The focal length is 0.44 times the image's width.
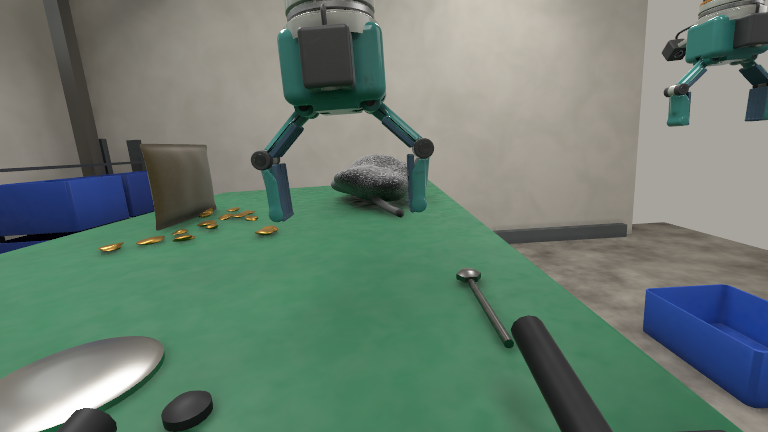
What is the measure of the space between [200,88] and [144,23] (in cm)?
70.3

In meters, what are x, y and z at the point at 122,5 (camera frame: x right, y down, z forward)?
(-2.288, -1.842, 3.059)

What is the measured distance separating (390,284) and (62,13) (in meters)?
3.38

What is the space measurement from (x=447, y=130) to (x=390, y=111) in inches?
122.38

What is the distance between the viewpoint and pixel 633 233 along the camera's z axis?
341.6cm

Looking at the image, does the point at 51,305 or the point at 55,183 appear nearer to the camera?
the point at 51,305

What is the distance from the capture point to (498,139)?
3241 mm

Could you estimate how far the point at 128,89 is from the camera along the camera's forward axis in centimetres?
319.4

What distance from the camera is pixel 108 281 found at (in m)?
0.62

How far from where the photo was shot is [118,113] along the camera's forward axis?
3236mm

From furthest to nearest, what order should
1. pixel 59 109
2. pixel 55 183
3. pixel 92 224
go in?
1. pixel 59 109
2. pixel 92 224
3. pixel 55 183

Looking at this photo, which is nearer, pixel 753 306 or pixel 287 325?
pixel 287 325

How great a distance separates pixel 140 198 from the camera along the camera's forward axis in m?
2.42

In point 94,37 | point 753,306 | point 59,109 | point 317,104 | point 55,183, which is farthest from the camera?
point 94,37

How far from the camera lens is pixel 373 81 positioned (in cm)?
23.6

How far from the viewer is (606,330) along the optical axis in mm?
363

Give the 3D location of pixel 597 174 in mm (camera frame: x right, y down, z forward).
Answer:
(2010, -391, 3291)

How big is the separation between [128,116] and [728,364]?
4.38 metres

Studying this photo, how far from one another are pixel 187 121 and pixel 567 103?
3.49 metres

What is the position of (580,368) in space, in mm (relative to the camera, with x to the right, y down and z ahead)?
(173, 134, 307)

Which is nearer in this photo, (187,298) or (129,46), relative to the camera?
(187,298)

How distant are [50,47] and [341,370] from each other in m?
4.01

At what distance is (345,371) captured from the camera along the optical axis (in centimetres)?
32.5
